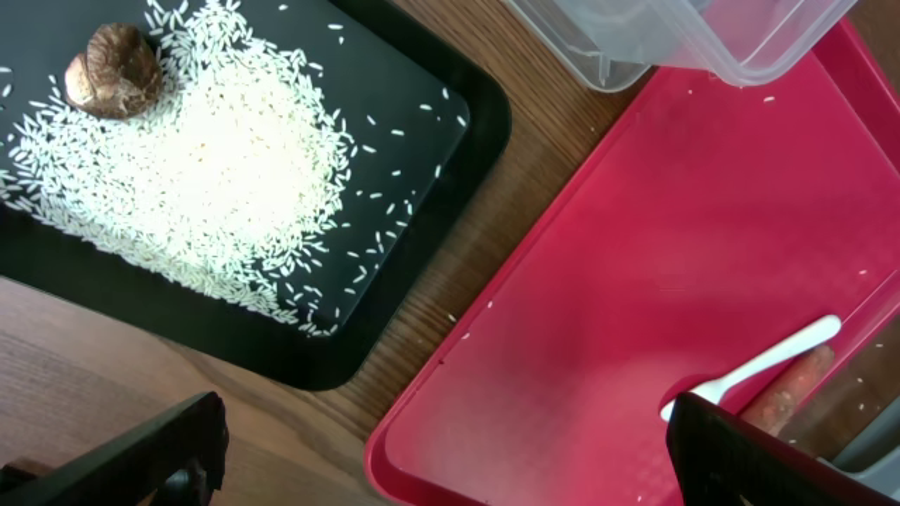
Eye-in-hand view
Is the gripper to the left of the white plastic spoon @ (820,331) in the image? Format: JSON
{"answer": true}
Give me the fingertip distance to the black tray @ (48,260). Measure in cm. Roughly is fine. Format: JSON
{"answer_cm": 23}
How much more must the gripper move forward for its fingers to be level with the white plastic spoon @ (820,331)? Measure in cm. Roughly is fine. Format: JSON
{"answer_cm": 22}
